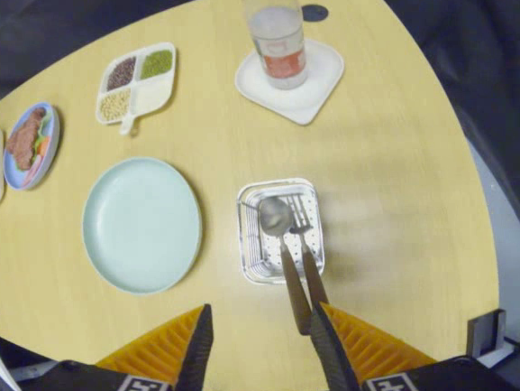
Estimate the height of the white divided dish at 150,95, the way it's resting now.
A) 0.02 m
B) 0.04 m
A

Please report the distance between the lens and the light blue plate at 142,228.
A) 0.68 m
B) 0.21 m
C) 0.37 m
C

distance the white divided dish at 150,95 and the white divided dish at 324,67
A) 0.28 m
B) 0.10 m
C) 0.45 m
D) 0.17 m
A

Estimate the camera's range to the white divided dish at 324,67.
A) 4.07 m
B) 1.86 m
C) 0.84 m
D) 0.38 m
D

